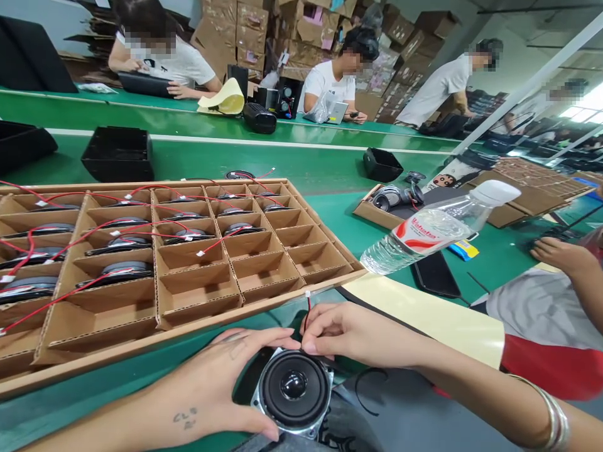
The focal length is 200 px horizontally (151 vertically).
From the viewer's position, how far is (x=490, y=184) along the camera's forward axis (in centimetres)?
21.4

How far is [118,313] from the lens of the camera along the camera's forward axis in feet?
0.69

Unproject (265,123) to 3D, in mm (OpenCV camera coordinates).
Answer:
(-155, -575, 817)

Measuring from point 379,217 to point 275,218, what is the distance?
248 millimetres

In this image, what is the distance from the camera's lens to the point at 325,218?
463 millimetres

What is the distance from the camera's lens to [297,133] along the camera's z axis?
1.41 m

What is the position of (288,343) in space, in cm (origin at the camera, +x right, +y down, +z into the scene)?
(-1.4, 16.0, 19.9)

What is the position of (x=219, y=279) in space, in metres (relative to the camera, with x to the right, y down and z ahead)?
(-0.107, 0.092, 0.245)

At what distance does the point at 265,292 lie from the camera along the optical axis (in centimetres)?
21.0

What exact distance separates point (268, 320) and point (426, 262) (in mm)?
371

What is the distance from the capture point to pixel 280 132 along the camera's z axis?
1310 millimetres

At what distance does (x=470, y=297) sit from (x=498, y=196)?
11.29 inches

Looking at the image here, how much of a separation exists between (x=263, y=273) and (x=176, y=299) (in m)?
0.12

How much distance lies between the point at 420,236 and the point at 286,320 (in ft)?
0.73

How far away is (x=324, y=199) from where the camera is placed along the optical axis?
0.51m

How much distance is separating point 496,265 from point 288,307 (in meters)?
0.53

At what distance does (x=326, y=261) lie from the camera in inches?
12.22

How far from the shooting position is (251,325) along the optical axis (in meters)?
0.24
